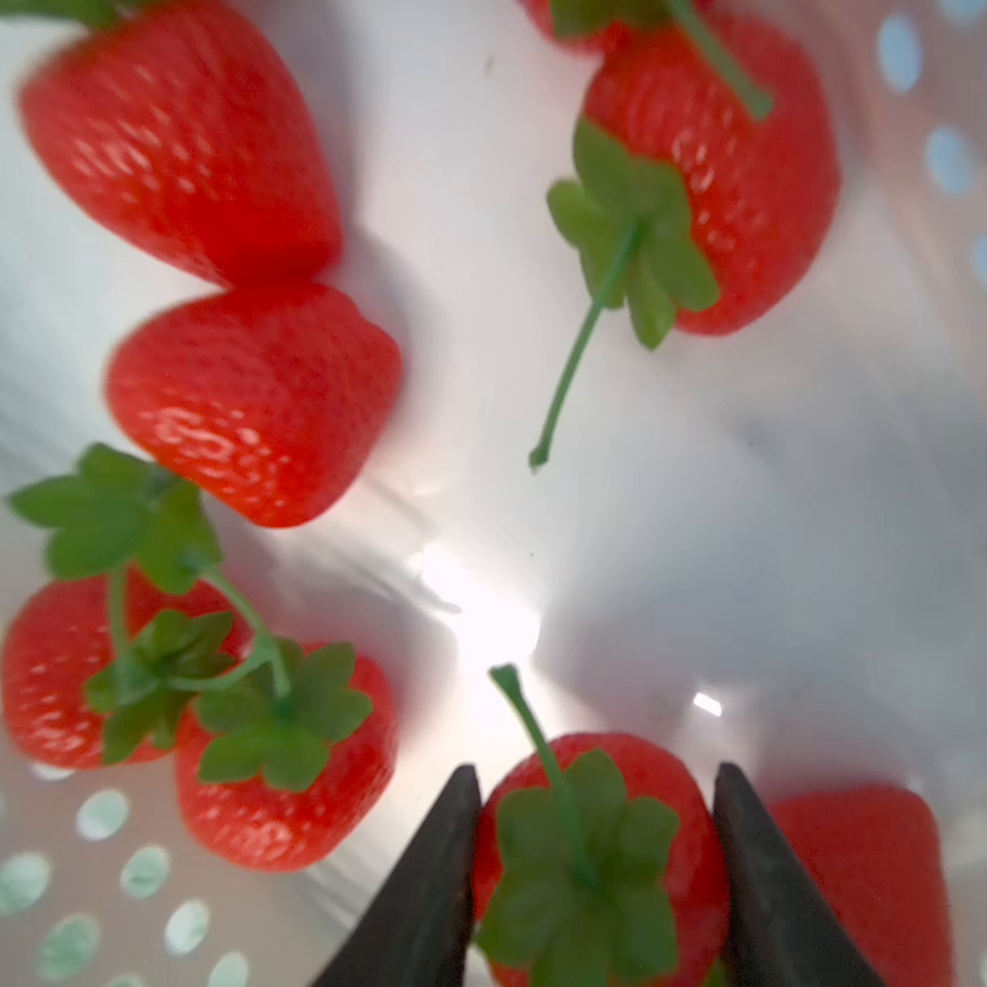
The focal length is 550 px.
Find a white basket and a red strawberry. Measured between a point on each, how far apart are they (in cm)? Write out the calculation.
White basket: pixel (952, 519), depth ≈ 10.4 cm
Red strawberry: pixel (255, 385), depth ≈ 8.7 cm
Gap in the image plane ≈ 12.3 cm
Depth gap = 10.4 - 8.7 = 1.7 cm
Total distance = √(gap in the image plane² + depth gap²) = √(12.3² + 1.7²) = 12.4 cm
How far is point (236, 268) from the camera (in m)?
0.10
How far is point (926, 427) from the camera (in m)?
0.10
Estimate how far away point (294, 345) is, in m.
0.09
